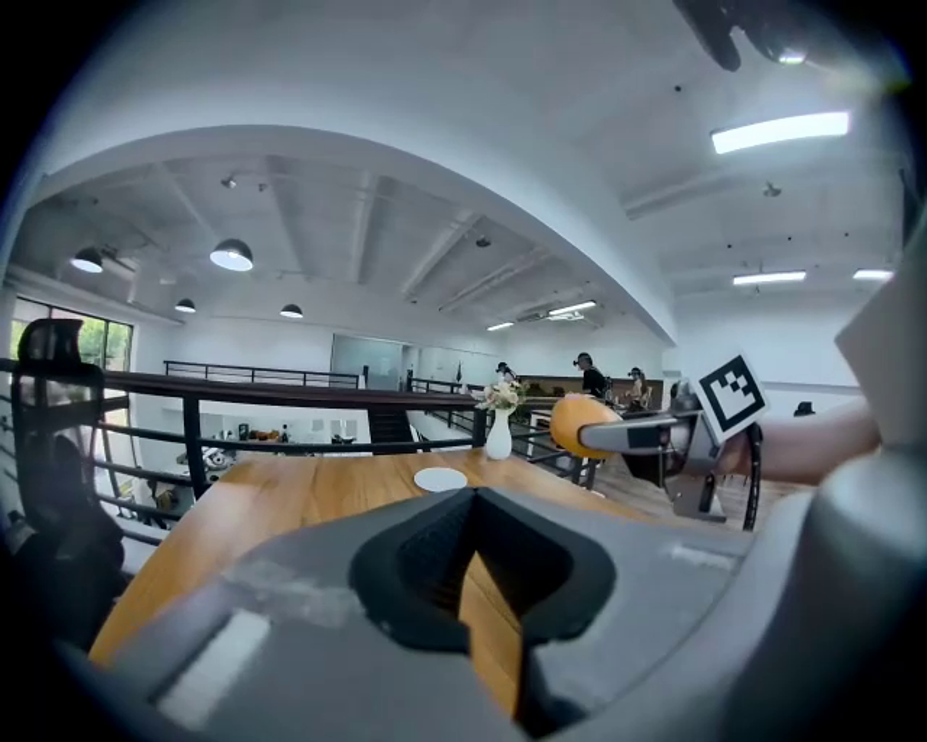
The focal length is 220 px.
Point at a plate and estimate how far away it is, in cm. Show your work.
Location: (441, 478)
Edges: (414, 479), (467, 479)
Size in pixels = 467 - 414 = 53 px
Actual size ≈ 16.0 cm
Depth = focal length × actual size / size in pixels = 220 × 16.0 / 53 = 66.4 cm
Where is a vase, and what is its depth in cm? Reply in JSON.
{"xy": [500, 431], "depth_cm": 89.0}
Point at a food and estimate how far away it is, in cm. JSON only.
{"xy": [571, 422], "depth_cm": 22.7}
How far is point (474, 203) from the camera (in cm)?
120.0
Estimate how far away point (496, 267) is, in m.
4.391
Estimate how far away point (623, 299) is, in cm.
218.8
